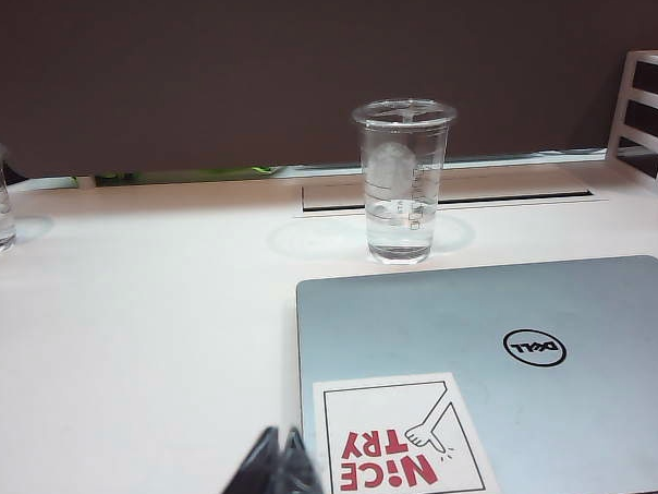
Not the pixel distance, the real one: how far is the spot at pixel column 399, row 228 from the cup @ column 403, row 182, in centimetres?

4.9 centimeters.

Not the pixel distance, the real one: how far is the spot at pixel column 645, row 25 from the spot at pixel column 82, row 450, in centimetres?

78.5 centimeters.

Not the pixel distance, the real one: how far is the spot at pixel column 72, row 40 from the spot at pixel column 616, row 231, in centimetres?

69.2 centimeters.

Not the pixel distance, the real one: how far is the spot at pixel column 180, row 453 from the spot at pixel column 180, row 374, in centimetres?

7.1 centimeters.

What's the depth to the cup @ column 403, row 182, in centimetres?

44.8 centimeters.

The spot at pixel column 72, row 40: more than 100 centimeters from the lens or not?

No.

